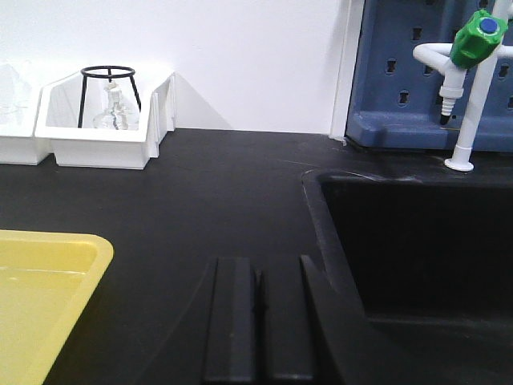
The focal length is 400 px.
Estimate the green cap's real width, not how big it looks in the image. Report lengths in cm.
roughly 3.9 cm
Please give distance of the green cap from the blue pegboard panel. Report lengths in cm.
roughly 33.0 cm
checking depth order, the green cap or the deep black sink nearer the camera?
the green cap
